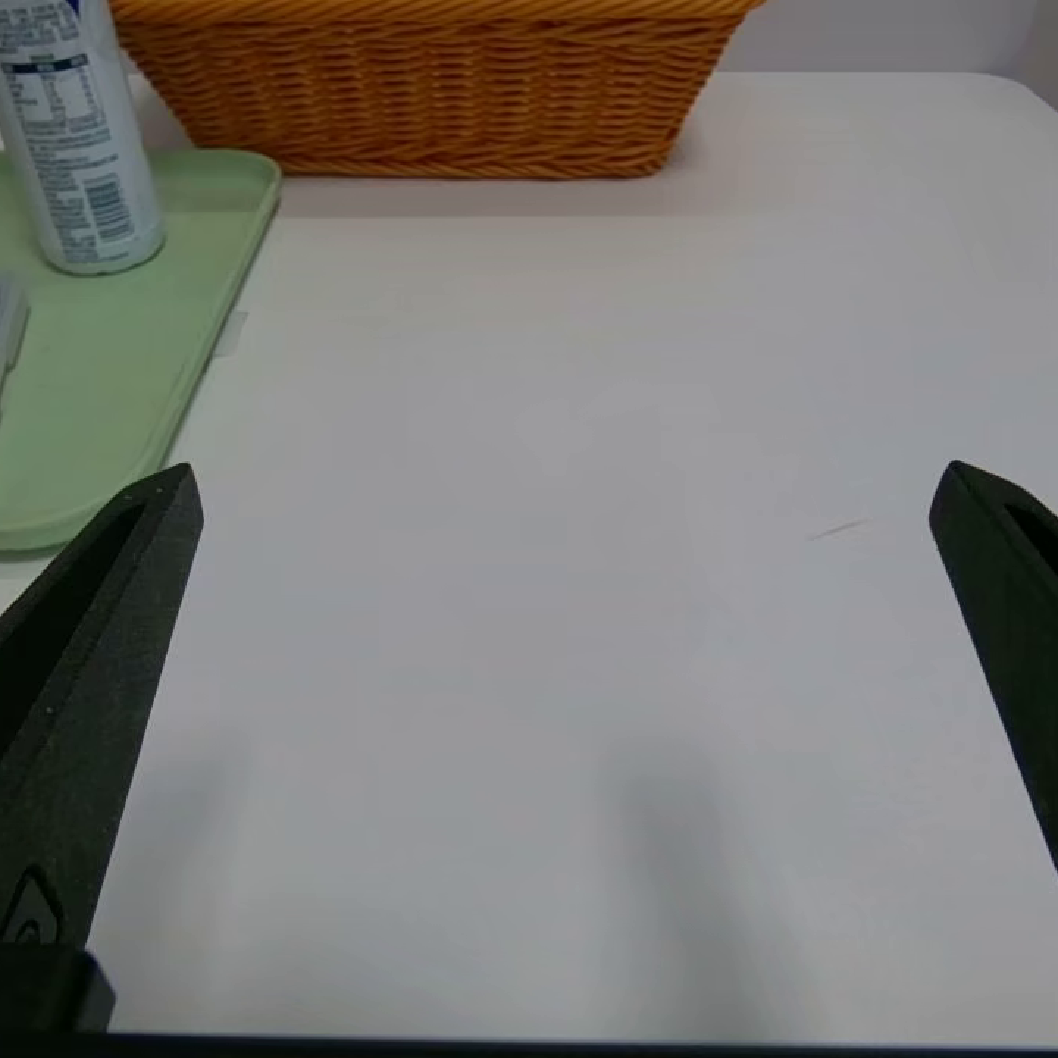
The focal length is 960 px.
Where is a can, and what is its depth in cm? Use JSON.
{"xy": [44, 46], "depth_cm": 32.0}
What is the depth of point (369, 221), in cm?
42.1
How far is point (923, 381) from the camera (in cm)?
32.6
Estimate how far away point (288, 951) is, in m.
0.186
